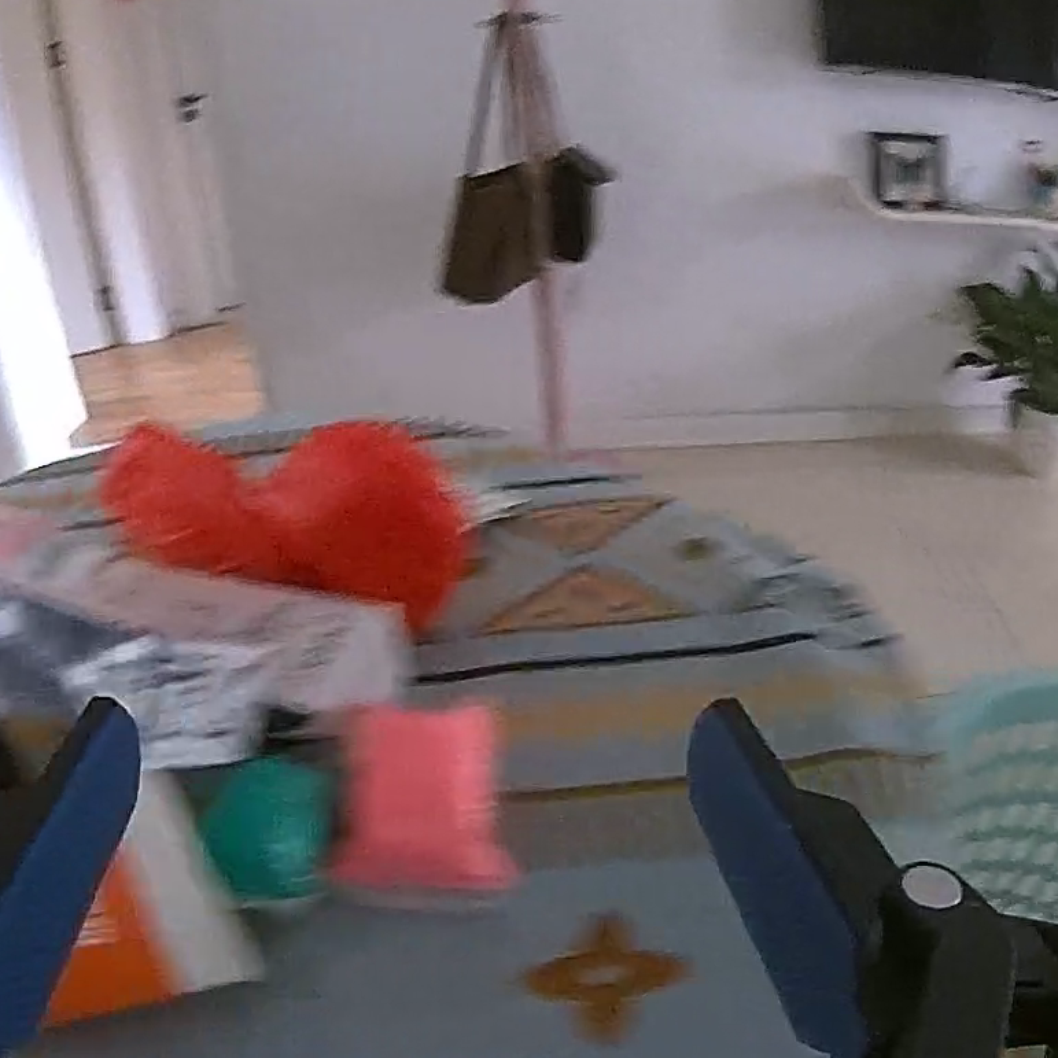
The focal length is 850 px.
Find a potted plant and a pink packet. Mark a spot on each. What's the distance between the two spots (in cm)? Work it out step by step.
Potted plant: at (1049, 351), depth ≈ 144.5 cm
Pink packet: at (431, 797), depth ≈ 23.3 cm
Offset across the image ≈ 142.0 cm
Depth offset = 144.5 - 23.3 = 121.2 cm
Total distance = √(offset across the image² + depth offset²) = √(142.0² + 121.2²) = 186.7 cm
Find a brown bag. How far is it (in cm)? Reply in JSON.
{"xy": [520, 214], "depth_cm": 146.3}
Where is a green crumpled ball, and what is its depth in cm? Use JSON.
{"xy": [266, 825], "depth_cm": 22.8}
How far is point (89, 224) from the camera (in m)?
3.07
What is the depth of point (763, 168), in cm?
158.5
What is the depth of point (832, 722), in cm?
25.5
